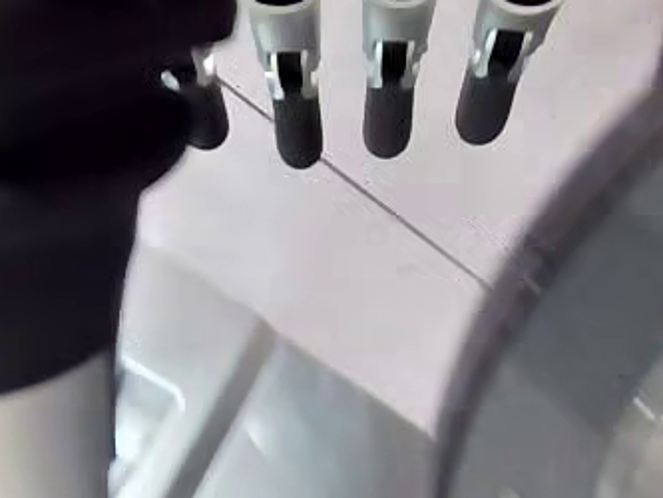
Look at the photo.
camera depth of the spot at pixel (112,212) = 6.7 cm
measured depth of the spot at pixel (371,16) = 15.8 cm
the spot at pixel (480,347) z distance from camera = 12.3 cm
